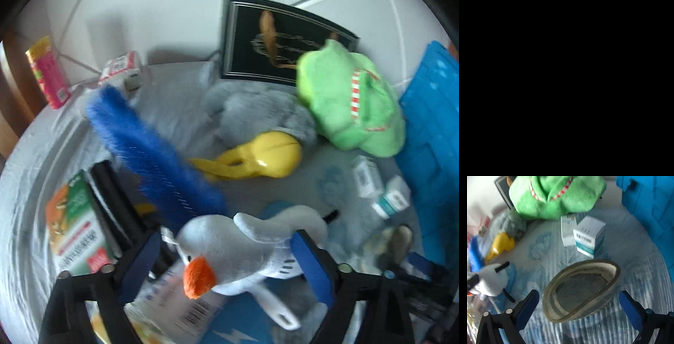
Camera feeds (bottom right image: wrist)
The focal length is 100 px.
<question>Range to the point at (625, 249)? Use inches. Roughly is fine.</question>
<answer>Looking through the camera, the point at (625, 249) is about 6 in away.</answer>
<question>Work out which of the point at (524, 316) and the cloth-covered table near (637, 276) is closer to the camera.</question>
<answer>Between the point at (524, 316) and the cloth-covered table near (637, 276), the lens is nearest to the point at (524, 316).</answer>
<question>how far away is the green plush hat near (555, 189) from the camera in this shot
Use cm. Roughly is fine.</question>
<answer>The estimated depth of the green plush hat near (555, 189) from the camera is 14 cm.</answer>
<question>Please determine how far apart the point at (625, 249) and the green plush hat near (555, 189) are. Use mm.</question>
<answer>The green plush hat near (555, 189) lies at a distance from the point at (625, 249) of about 178 mm.</answer>
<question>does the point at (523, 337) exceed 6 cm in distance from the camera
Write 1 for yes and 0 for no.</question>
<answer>1</answer>
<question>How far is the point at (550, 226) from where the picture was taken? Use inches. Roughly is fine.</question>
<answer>The depth of the point at (550, 226) is 9 in.</answer>
